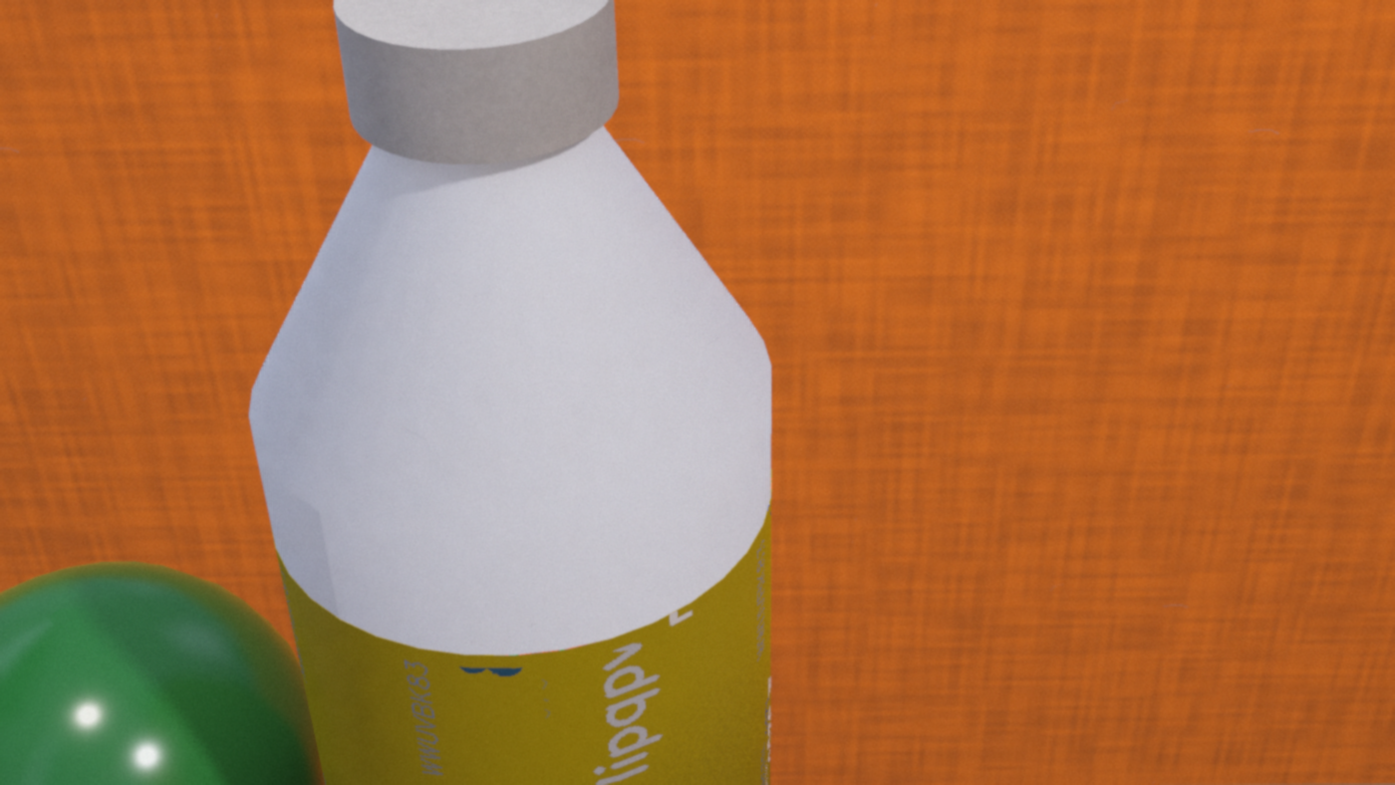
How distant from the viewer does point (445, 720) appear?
0.206 meters

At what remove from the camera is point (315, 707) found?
0.225m

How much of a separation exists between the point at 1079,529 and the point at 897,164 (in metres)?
0.168

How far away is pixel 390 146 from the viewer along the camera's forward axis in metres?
0.184

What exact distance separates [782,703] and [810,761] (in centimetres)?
3.5

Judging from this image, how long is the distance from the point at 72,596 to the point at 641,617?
0.104m

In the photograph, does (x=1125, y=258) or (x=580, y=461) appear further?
(x=1125, y=258)

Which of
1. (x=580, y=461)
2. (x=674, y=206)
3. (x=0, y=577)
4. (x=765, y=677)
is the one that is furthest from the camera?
(x=0, y=577)

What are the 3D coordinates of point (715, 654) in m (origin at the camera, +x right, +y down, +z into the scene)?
(0.002, 0.032, 0.214)

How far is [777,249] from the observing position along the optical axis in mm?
570

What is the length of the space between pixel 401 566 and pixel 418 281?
3.2 cm

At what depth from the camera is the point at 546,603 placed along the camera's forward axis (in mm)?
195

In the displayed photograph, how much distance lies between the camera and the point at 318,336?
0.197 meters

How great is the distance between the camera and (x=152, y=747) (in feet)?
0.804

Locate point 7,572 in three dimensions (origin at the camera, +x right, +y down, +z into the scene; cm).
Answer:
(-26.1, 6.8, 65.5)

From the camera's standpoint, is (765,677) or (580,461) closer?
(580,461)

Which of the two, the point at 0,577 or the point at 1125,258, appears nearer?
the point at 1125,258

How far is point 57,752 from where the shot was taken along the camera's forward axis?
24.1cm

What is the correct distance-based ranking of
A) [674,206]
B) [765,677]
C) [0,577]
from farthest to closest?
[0,577] > [674,206] > [765,677]

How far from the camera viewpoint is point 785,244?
56.9 centimetres

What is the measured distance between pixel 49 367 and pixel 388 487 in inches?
17.79

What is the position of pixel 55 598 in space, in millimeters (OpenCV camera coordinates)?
(-96, 31, 258)
